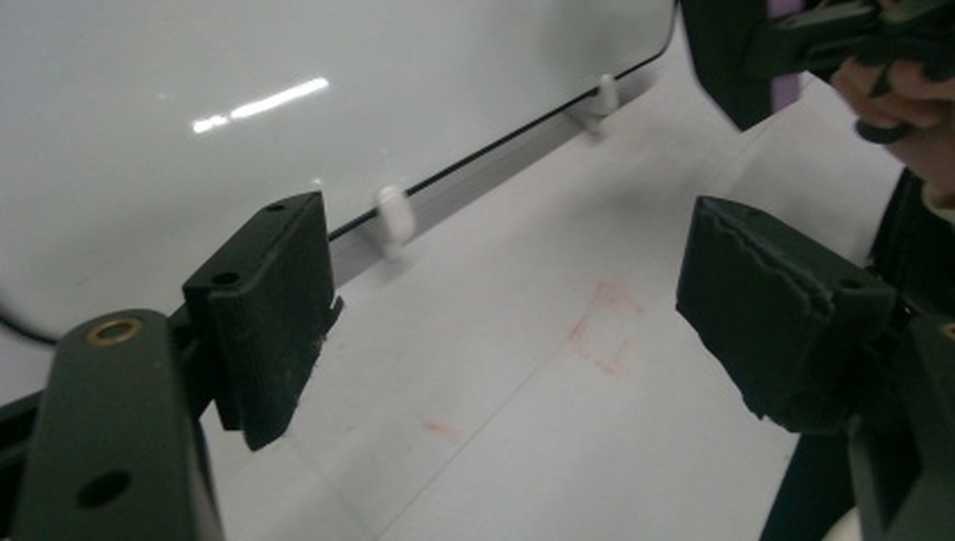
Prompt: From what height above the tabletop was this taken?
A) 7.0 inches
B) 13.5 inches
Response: A)

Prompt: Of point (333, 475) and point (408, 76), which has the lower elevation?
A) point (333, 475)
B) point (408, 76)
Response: A)

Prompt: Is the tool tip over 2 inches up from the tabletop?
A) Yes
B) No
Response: A)

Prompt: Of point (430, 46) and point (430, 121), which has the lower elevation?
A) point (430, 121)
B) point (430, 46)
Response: A)

